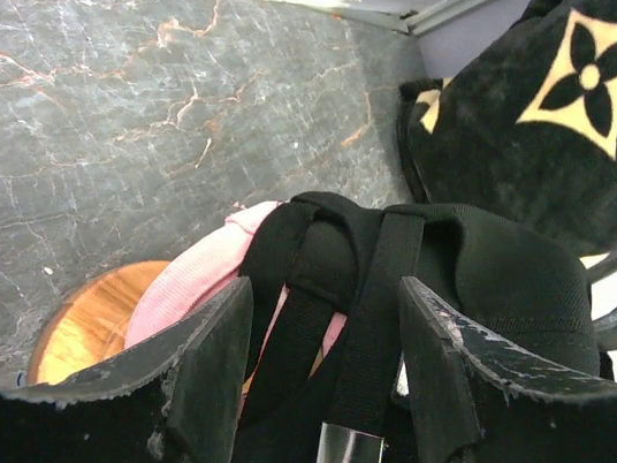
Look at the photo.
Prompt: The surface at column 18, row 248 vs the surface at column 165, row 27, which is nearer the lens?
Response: surface at column 18, row 248

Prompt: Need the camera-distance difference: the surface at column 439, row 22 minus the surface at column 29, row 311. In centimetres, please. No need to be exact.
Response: 46

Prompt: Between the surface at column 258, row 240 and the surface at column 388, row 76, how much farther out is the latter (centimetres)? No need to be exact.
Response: 49

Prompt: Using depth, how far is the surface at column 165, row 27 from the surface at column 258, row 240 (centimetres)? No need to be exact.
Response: 30

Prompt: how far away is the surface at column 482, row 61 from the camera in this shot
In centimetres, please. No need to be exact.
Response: 55

